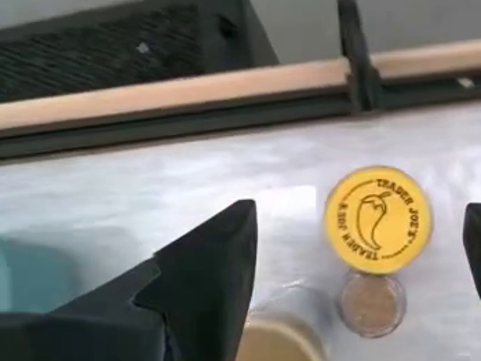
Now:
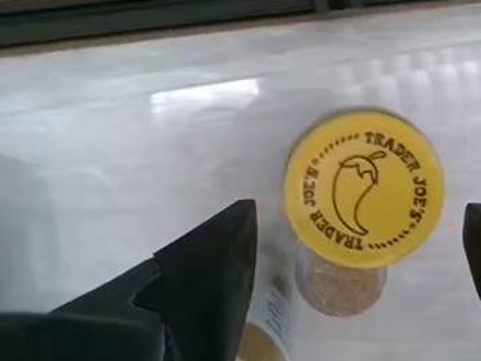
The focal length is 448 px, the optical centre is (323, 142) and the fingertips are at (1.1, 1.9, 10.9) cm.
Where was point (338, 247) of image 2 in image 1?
[361, 259]
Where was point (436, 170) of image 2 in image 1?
[424, 203]
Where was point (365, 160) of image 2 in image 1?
[377, 198]
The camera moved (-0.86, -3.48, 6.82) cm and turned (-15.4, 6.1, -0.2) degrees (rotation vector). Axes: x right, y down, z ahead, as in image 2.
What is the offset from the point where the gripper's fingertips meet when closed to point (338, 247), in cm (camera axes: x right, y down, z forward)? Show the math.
Match in image 1: (361, 259)
Lens distortion: small
Corrected for the turn = (361, 259) rotated by (15.4, -6.1, 0.2) degrees = (312, 136)
Shift in y = 136 - 247 = -111 px
Pixels from centre = 136 - 142 = -6 px
Depth = (focal length × move down - pixels from centre × move ahead) / shift = (448 × (-3.48) - (-6) × 6.82) / (-111) = (-1559.04 - (-40.92)) / (-111) = -1518.12 / (-111) = 13.7 cm
Right of the camera = (x - centre x) × depth / focal length = (338 - 323) × 13.7 / 448 = 0.5 cm
Down from the camera = (y - centre y) × depth / focal length = (247 - 142) × 13.7 / 448 = 3.2 cm
Offset = (right, down, depth) - fingertips = (0.5, 3.2, 13.7) - (1.1, 1.9, 10.9) = (-0.6, 1.3, 2.8) cm
Would closing now pinch that exact spot? no
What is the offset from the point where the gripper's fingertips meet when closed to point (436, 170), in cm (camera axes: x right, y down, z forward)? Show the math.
Match in image 1: (424, 203)
Lens distortion: small
Corrected for the turn = (424, 203) rotated by (15.4, -6.1, 0.2) degrees = (375, 82)
Shift in y = 82 - 170 = -88 px
Pixels from centre = 82 - 142 = -60 px
Depth = (focal length × move down - pixels from centre × move ahead) / shift = (448 × (-3.48) - (-60) × 6.82) / (-88) = (-1559.04 - (-409.2)) / (-88) = -1149.84 / (-88) = 13.1 cm
Right of the camera = (x - centre x) × depth / focal length = (436 - 323) × 13.1 / 448 = 3.3 cm
Down from the camera = (y - centre y) × depth / focal length = (170 - 142) × 13.1 / 448 = 0.8 cm
Offset = (right, down, depth) - fingertips = (3.3, 0.8, 13.1) - (1.1, 1.9, 10.9) = (2.2, -1.1, 2.2) cm
Would closing now pinch that exact spot? no
